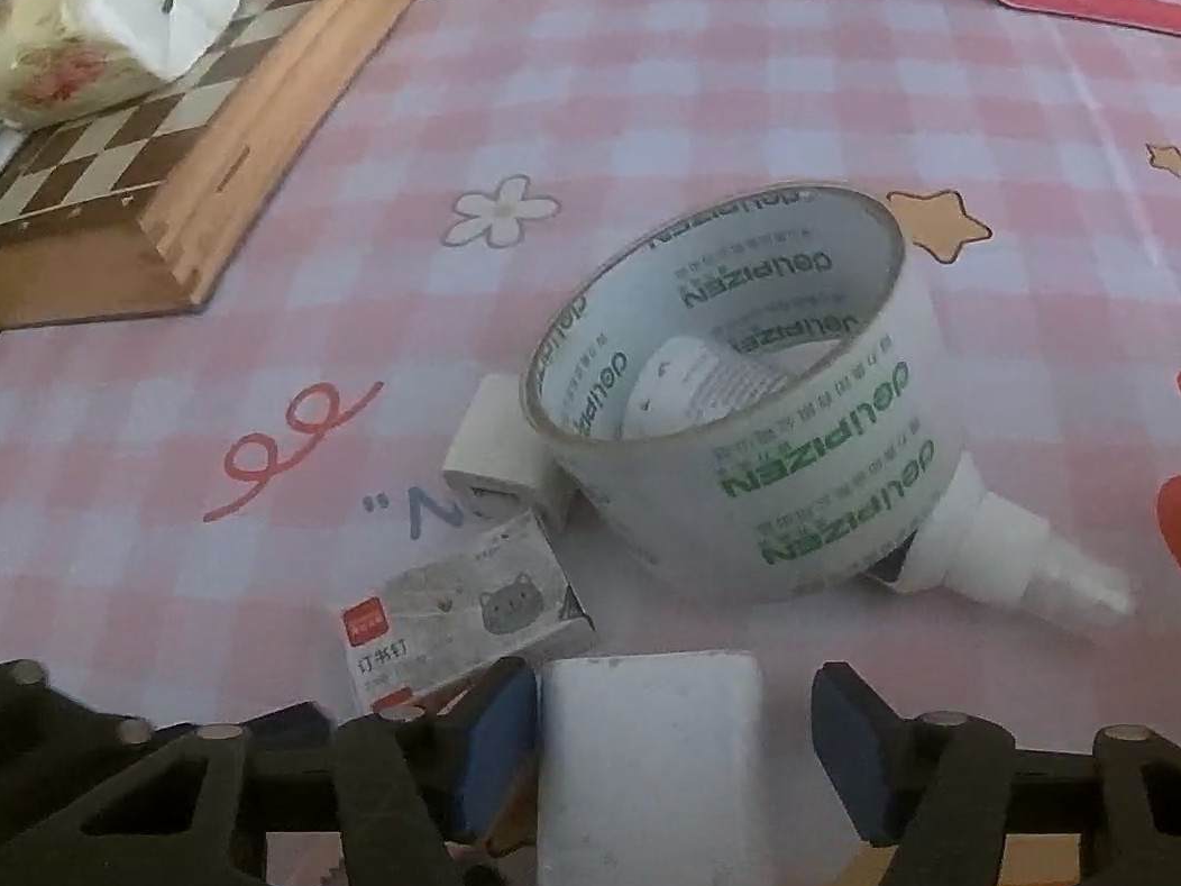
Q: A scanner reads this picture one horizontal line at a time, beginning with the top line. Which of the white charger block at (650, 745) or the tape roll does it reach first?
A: The tape roll
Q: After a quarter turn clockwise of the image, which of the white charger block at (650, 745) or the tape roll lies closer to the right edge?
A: The tape roll
